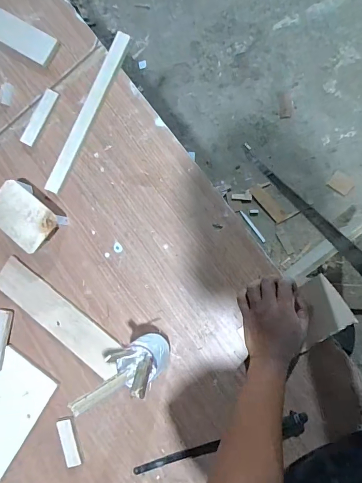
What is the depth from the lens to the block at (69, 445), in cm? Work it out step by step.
Edges: (63, 418), (75, 467)
True size across the view ≈ 8.8 cm
Apparent size = √((75 - 63)² + (467 - 418)²) = 50 px
Focal length ≈ 350 px
Distance from the camera = focal length × true size / apparent size = 350 × 8.8 / 50 = 61.6 cm
